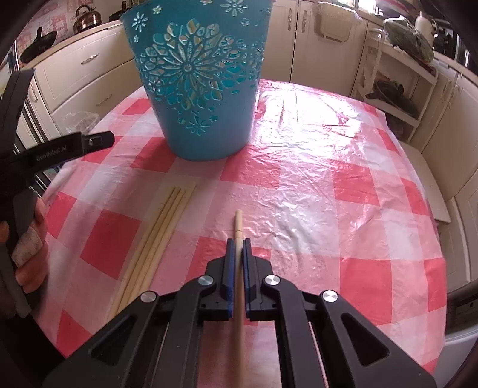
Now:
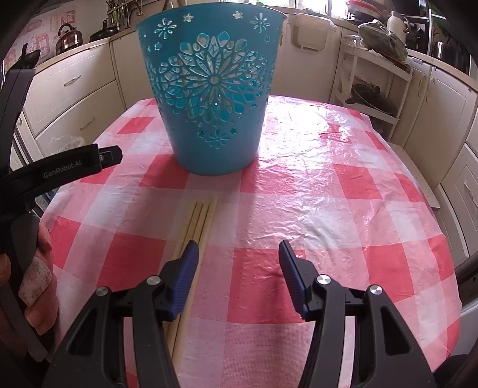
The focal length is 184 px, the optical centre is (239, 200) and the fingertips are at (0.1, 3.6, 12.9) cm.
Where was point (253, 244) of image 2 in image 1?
[218, 235]
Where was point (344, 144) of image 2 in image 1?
[348, 139]
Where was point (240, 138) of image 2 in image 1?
[223, 125]
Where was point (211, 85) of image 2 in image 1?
[185, 73]
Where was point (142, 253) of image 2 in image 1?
[120, 231]
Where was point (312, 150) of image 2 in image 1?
[310, 142]
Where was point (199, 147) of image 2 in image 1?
[181, 133]
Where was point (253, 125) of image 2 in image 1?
[238, 113]
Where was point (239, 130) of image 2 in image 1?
[220, 117]
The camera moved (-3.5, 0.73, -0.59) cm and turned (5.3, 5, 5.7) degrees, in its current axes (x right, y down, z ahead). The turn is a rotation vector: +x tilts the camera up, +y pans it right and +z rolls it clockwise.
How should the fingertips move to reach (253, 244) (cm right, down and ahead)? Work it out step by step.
Match in image 1: (218, 235)
Lens distortion: small
Without the rotation = (218, 235) rotated by (-5.3, -5, -5.7) degrees = (205, 256)
Disparity in x = 205 − 253 = -48 px
Pixels from centre = 205 − 239 = -34 px
Depth = (focal length × move right − pixels from centre × move ahead) / disparity = (184 × (-3.5) − (-34) × (-0.59)) / (-48) = (-644 − 20.06) / (-48) = -664.06 / (-48) = 13.8 cm
Right of the camera = (x − centre x) × depth / focal length = (253 − 239) × 13.8 / 184 = 1.1 cm
Down from the camera = (y − centre y) × depth / focal length = (244 − 200) × 13.8 / 184 = 3.3 cm
Offset = (right, down, depth) − fingertips = (1.1, 3.3, 13.8) − (0.1, 3.6, 12.9) = (1.0, -0.3, 0.9) cm
Would closing now pinch that exact spot? maybe
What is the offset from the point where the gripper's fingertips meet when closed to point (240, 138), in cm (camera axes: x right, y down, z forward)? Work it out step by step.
Match in image 1: (223, 125)
Lens distortion: small
Without the rotation = (223, 125) rotated by (-5.3, -5, -5.7) degrees = (201, 146)
Disparity in x = 201 − 240 = -39 px
Pixels from centre = 201 − 239 = -38 px
Depth = (focal length × move right − pixels from centre × move ahead) / disparity = (184 × (-3.5) − (-38) × (-0.59)) / (-39) = (-644 − 22.42) / (-39) = -666.42 / (-39) = 17.1 cm
Right of the camera ≈ 0.2 cm
Down from the camera ≈ -5.9 cm
Offset = (right, down, depth) − fingertips = (0.2, -5.9, 17.1) − (0.1, 3.6, 12.9) = (0.1, -9.5, 4.2) cm
Would closing now pinch that exact spot? no
